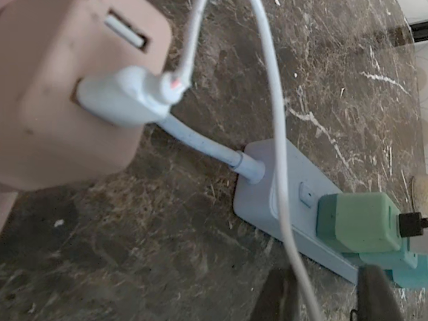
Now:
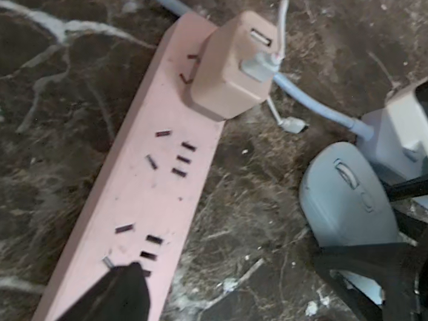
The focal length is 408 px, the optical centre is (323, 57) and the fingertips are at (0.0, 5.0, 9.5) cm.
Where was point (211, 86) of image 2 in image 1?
out of view
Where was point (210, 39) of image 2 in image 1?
[1, 16]
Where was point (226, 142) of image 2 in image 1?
[21, 212]
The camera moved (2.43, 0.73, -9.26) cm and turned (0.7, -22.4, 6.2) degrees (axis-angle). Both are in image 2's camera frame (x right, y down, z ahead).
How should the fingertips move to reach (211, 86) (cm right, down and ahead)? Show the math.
Match in image 1: out of view, so can't triangulate
Depth ≈ 19.0 cm
Right of the camera ≈ -5.2 cm
Down from the camera ≈ 1.2 cm
From the fingertips = (right, down, depth) - fingertips = (-5.2, 1.2, 19.0) - (0.0, 5.0, 9.5) = (-5.2, -3.8, 9.5) cm
If I closed now, would that point be between the fingertips? no
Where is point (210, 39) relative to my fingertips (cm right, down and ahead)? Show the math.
Match in image 1: (1, 16)
Lens distortion: small
Corrected for the turn = (1, 16) rotated by (-0.7, 22.4, -6.2) degrees = (205, 49)
Parallax in y = 49 - 39 = 10 px
Pixels from centre = 49 - 57 = -8 px
Depth = (focal length × move down - pixels from centre × move ahead) / parallax = (408 × 0.73 - (-8) × (-9.26)) / 10 = (297.84 - 74.08) / 10 = 223.76 / 10 = 22.4 cm
Right of the camera = (x - centre x) × depth / focal length = (210 - 323) × 22.4 / 408 = -6.2 cm
Down from the camera = (y - centre y) × depth / focal length = (39 - 57) × 22.4 / 408 = -1.0 cm
From the fingertips = (right, down, depth) - fingertips = (-6.2, -1.0, 22.4) - (0.0, 5.0, 9.5) = (-6.2, -6.0, 12.9) cm
If I closed now, would that point be between the fingertips? no
